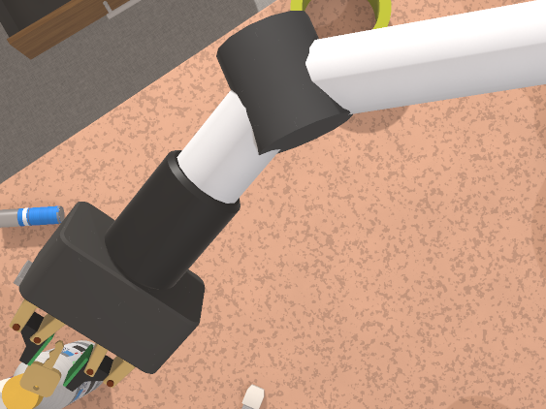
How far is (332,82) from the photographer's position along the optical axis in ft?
1.28

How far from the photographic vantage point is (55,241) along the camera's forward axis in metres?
0.43

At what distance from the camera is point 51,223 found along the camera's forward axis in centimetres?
77.5

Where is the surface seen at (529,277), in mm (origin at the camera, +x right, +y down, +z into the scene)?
(256, 73, 760)

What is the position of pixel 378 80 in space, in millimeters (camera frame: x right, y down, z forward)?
(53, -63, 385)

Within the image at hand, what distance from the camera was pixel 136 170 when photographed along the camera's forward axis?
2.586ft

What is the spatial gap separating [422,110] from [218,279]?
271 millimetres

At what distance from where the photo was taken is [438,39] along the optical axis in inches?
14.81

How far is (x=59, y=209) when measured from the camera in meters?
0.77

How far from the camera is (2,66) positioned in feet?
5.67

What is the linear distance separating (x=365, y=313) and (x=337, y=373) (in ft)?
0.22

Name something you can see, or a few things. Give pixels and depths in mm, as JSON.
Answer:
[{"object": "battery", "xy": [29, 216], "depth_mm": 771}, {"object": "key", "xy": [43, 374], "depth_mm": 495}, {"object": "plug", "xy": [252, 400], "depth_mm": 757}]

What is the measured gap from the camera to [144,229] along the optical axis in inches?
16.83
